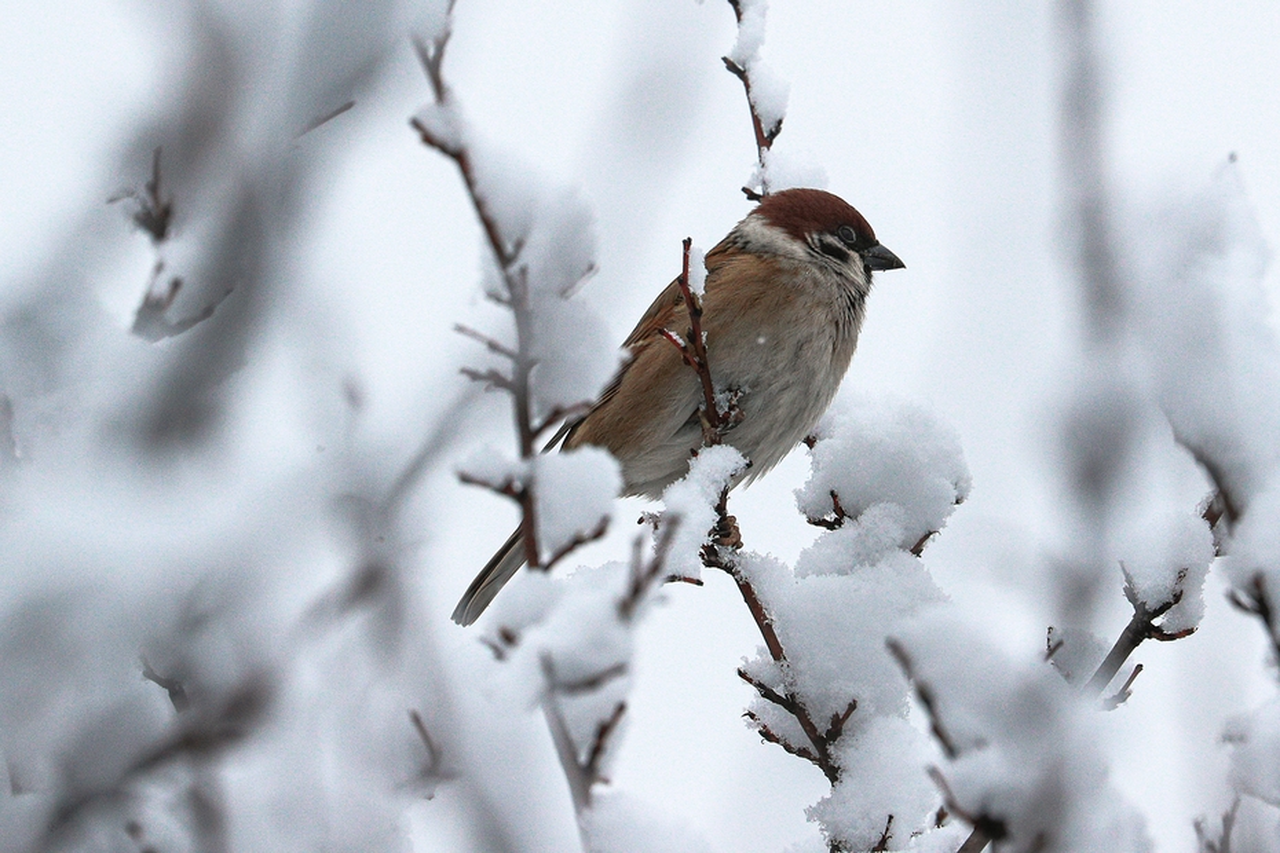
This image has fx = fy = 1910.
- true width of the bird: 5 centimetres.
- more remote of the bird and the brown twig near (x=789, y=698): The bird.
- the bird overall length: 14 centimetres.
